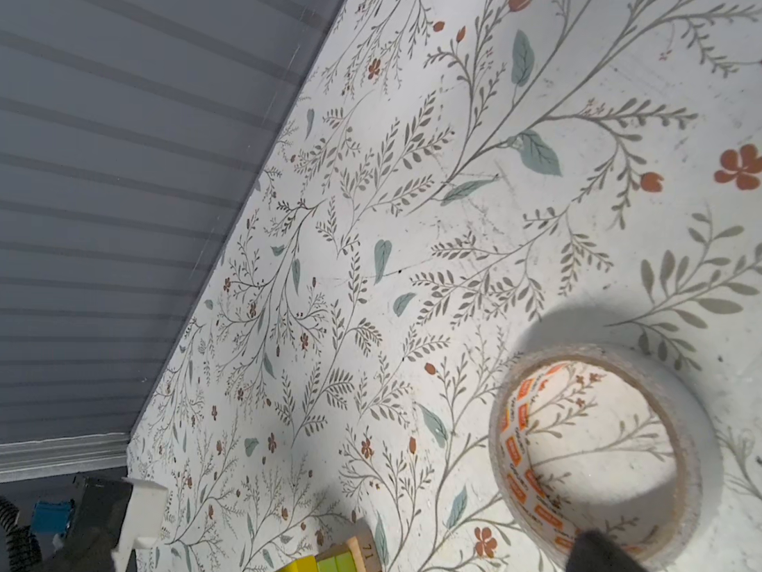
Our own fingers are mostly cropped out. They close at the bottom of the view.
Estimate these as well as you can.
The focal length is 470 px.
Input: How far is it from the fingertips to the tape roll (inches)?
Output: about 6.9 inches
